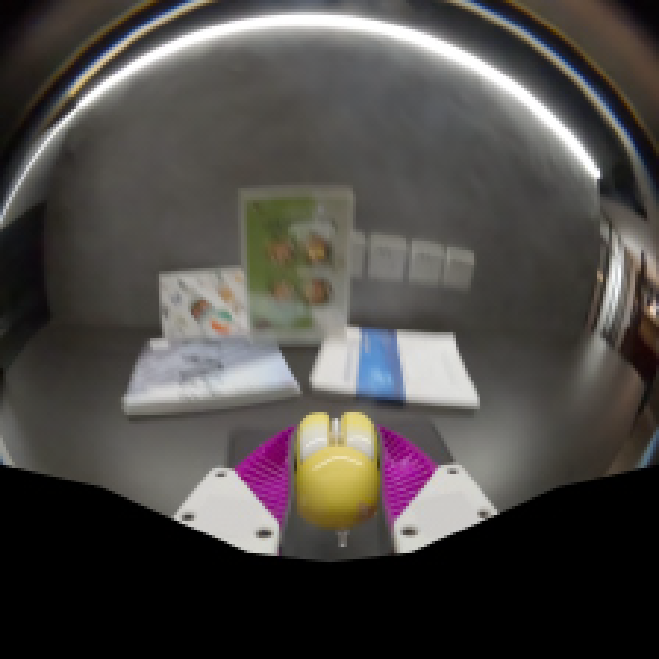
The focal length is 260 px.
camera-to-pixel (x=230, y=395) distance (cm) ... 36.8
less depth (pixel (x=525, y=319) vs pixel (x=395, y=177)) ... pixel (x=395, y=177)
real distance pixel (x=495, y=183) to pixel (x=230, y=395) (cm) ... 80.8
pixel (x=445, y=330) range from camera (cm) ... 68.3
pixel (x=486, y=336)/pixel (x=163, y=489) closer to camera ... pixel (x=163, y=489)
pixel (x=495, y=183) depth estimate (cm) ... 51.3
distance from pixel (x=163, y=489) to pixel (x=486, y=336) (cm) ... 86.3
